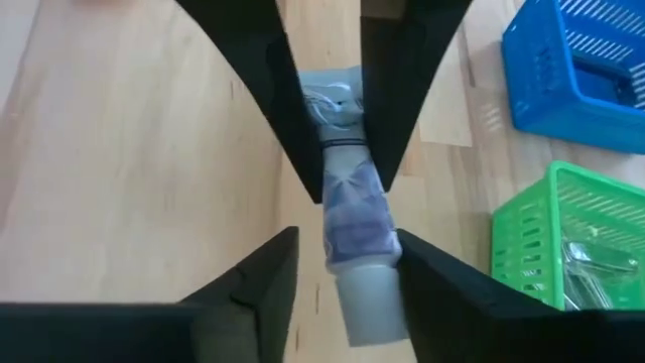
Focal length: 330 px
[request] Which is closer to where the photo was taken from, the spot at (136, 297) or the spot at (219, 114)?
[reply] spot at (136, 297)
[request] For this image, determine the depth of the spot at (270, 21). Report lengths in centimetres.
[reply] 6.7
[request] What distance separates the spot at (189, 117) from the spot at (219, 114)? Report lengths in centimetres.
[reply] 1.6
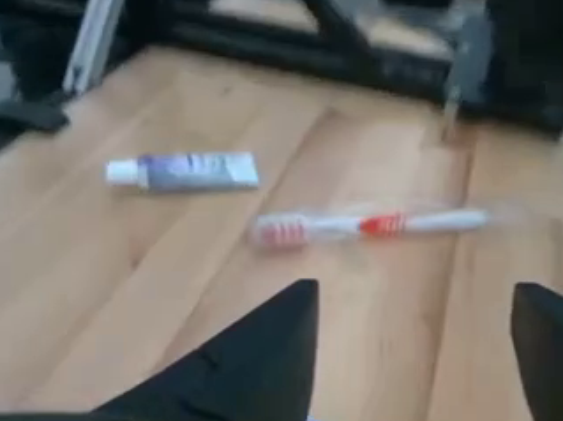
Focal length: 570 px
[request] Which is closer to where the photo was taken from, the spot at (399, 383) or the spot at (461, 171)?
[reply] spot at (399, 383)
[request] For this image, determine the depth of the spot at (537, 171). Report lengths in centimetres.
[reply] 44.2
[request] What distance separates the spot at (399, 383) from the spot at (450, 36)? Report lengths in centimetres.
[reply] 45.5
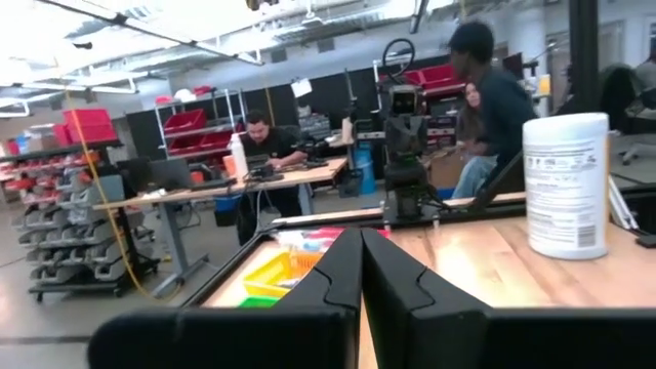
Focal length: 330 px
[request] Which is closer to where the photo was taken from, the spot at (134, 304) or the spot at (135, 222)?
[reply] spot at (134, 304)
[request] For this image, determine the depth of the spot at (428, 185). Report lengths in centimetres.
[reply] 76.3
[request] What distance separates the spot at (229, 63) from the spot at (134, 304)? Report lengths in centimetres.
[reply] 384.1
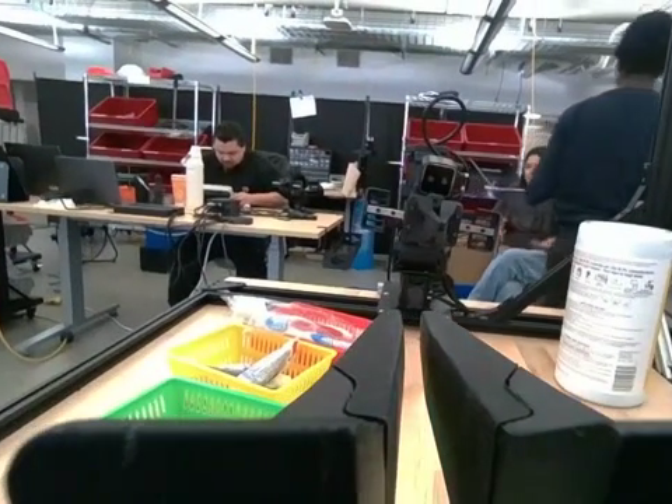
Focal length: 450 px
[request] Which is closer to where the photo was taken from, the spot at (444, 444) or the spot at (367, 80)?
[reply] spot at (444, 444)
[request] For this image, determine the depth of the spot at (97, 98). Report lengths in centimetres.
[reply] 496.7
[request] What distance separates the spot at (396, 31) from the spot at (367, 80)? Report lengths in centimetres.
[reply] 57.8
